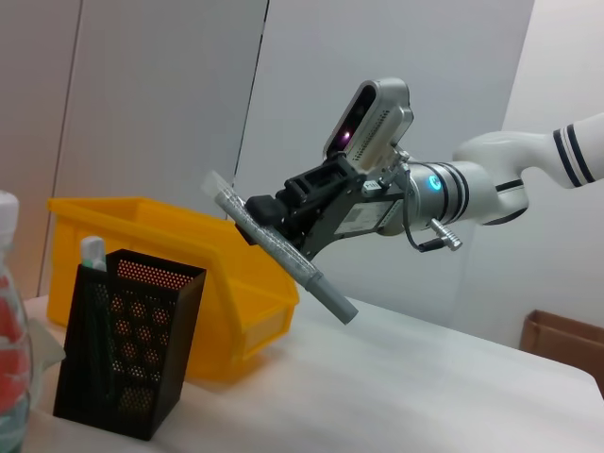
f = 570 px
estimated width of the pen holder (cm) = 9.7
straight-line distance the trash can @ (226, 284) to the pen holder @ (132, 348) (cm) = 11.0
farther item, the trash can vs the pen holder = trash can
